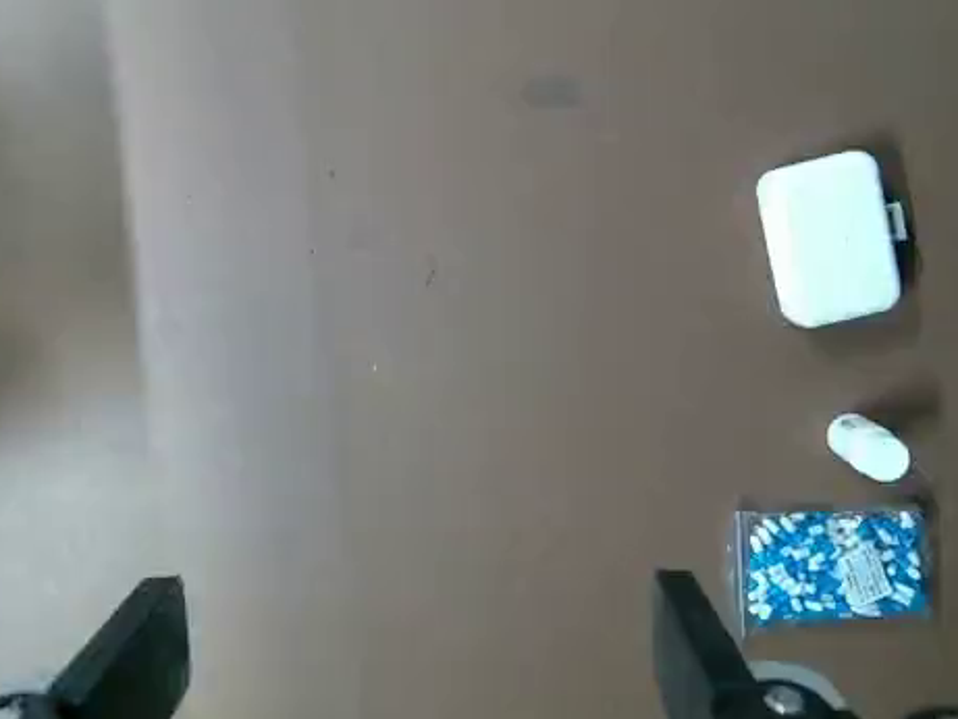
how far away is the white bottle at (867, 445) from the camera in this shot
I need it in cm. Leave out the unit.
52.4

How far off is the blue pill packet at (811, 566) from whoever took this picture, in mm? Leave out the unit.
570

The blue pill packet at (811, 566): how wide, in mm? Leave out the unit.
80

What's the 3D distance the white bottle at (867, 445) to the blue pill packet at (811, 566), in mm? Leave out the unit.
106

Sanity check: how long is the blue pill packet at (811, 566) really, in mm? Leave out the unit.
135

